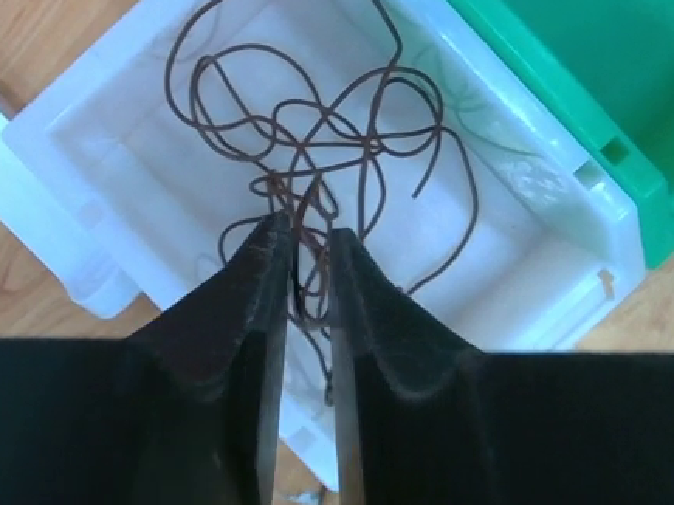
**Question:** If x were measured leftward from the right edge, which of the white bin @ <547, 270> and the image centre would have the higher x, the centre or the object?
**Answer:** the centre

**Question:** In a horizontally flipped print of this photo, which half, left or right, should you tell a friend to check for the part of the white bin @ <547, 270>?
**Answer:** left

